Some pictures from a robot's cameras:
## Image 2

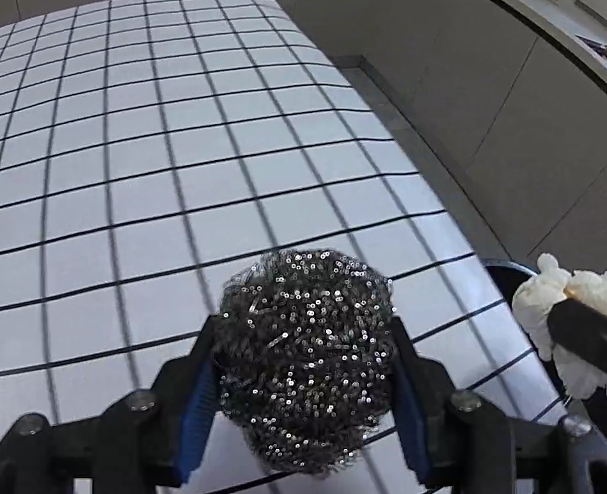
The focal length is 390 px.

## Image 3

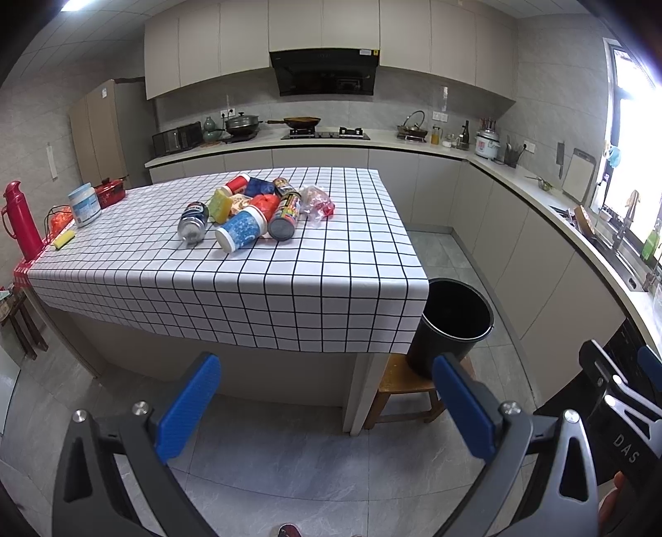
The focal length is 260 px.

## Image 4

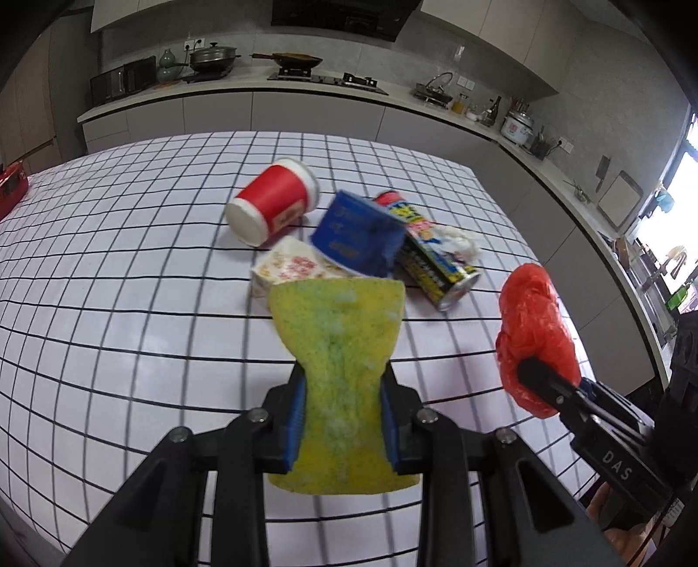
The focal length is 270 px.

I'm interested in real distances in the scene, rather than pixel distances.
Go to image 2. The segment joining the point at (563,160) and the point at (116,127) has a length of 127.0 cm.
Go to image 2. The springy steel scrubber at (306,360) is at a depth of 8.6 cm.
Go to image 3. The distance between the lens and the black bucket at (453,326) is 76.0 cm.
